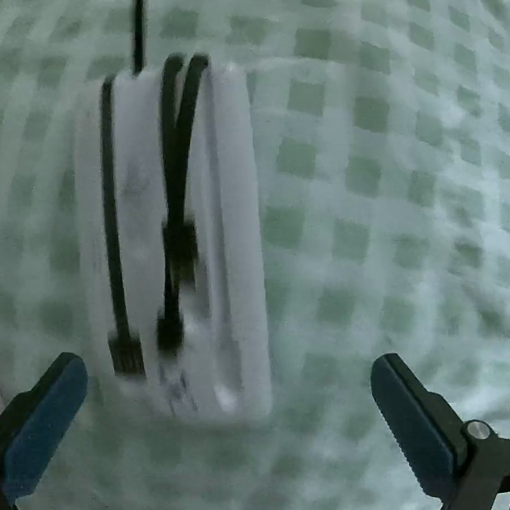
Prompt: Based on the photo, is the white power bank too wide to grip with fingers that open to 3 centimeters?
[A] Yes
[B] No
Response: [A] Yes

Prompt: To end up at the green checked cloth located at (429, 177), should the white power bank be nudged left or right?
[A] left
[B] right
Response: [B] right

